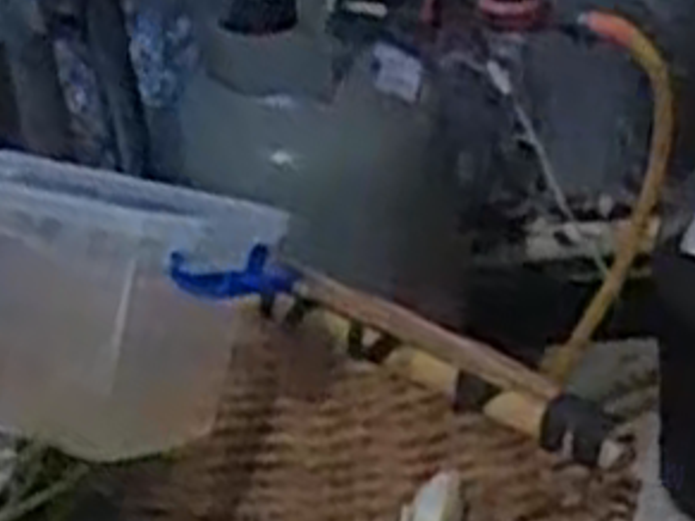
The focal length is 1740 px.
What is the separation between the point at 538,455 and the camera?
89.8 centimetres

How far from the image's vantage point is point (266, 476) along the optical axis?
990 mm

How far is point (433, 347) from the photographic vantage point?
0.931 meters

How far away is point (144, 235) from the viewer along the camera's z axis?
93.6cm

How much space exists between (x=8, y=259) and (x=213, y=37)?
75.1 cm

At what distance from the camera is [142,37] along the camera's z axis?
5.992 feet

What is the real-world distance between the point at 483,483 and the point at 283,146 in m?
0.886

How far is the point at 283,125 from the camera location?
5.709 ft

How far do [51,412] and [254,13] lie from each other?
0.753 m

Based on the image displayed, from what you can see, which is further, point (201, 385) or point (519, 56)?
point (519, 56)

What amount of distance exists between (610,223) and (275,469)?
45.06 inches

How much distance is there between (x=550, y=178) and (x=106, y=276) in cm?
111.9

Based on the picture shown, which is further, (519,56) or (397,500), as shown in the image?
(519,56)

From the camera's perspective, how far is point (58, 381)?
3.200ft

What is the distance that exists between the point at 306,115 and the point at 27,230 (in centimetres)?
81.3

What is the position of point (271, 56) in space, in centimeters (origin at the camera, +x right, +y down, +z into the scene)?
(-7.3, -19.6, 168.8)

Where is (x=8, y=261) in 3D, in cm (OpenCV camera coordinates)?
(-18.4, 0.1, 95.0)

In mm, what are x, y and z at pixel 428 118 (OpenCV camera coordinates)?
(87, -151, 1858)

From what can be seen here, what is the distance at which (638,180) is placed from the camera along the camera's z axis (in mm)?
2032

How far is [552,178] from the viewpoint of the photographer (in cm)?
199.8
